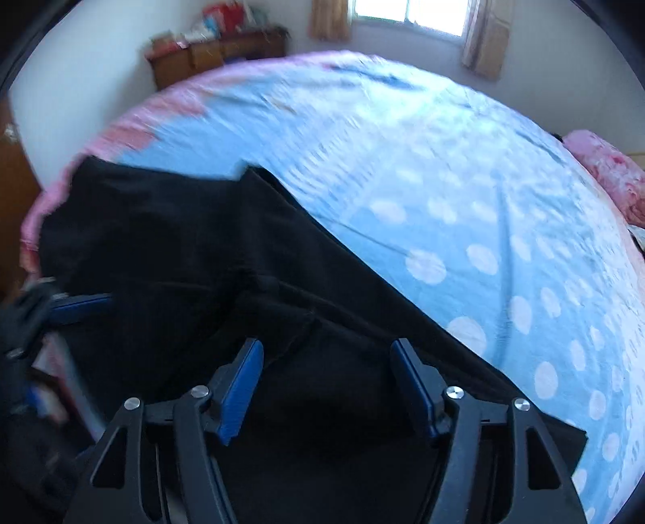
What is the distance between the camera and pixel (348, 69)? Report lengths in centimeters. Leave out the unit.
55.2

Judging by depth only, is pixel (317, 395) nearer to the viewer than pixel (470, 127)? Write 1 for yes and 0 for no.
1

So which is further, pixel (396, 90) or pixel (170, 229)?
pixel (396, 90)

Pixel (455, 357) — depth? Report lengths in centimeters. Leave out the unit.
11.7

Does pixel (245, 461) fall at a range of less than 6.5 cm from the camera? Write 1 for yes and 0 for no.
0

